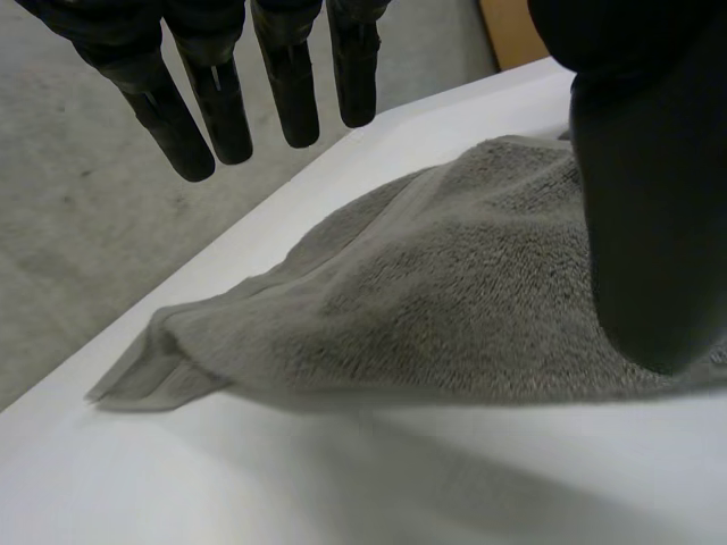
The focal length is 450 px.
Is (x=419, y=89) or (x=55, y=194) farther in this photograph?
(x=419, y=89)

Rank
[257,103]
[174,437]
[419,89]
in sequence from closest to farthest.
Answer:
[174,437] → [257,103] → [419,89]

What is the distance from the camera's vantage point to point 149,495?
0.859 feet

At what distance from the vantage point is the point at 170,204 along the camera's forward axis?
2.066 feet

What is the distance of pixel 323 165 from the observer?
745 millimetres

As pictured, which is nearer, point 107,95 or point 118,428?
point 118,428

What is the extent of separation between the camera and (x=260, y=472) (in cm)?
23.1

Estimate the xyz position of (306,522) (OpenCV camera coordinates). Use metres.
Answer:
(-0.026, 0.108, 0.193)

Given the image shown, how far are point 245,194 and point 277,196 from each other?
5.1 cm

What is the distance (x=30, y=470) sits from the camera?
1.157 feet

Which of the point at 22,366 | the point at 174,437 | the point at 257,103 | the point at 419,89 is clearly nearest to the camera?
the point at 174,437

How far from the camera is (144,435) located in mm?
318

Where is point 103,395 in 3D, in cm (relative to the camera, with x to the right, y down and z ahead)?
(-23.2, 10.6, 39.3)

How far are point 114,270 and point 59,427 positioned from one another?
0.790 feet

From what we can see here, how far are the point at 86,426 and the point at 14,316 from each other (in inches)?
9.10

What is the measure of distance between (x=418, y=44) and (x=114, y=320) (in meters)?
0.858

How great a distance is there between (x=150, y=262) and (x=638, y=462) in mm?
610

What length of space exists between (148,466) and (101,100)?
488 mm

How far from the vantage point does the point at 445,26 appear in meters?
1.086

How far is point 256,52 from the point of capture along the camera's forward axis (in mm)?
720

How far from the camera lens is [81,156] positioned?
21.73 inches

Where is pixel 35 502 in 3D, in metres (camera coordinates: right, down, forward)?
(-0.231, 0.159, 0.311)

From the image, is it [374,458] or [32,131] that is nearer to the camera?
[374,458]
